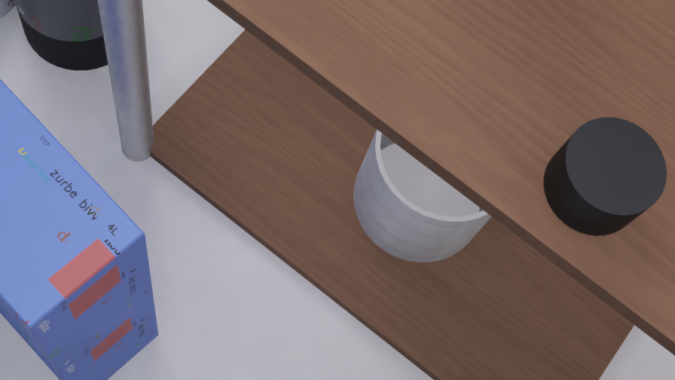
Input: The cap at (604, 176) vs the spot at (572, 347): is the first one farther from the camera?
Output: no
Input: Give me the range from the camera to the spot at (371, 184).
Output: about 59.2 centimetres
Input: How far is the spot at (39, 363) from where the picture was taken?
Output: about 59.5 centimetres
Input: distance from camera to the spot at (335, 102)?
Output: about 67.1 centimetres
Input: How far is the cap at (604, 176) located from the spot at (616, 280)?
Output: about 4.4 centimetres
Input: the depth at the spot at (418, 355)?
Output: about 61.9 centimetres
